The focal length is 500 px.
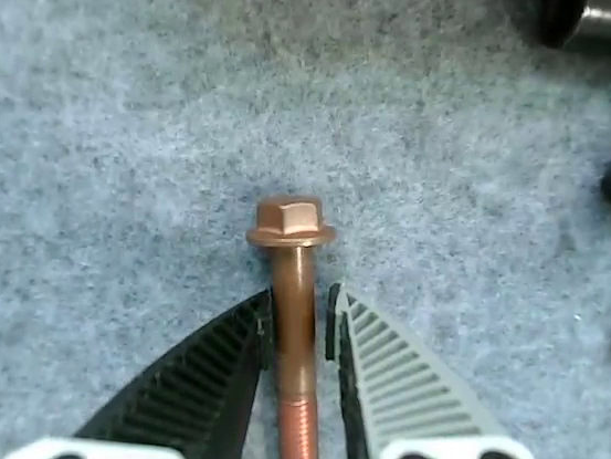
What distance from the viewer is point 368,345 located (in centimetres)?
10.0

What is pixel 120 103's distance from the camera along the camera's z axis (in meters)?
0.110

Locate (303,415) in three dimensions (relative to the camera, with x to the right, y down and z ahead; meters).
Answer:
(-0.001, 0.043, 0.115)

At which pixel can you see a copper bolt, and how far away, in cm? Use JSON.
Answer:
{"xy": [293, 256], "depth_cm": 10.8}

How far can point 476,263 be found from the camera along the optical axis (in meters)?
0.124

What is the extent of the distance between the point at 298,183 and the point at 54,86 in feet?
0.188

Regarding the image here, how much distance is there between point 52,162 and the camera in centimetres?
10.9

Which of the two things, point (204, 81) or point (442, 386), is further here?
point (204, 81)

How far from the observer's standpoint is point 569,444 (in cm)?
13.1

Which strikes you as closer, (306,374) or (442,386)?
(442,386)

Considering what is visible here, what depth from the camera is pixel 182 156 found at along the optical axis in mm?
113

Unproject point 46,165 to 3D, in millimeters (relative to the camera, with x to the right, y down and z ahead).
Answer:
(-57, -14, 109)

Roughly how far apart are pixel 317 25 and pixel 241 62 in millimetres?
19

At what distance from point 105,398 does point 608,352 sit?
0.126 meters

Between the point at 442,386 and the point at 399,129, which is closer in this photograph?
the point at 442,386

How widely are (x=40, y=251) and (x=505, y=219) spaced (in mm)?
110

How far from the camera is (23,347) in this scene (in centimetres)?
11.3

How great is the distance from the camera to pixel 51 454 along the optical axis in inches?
2.85
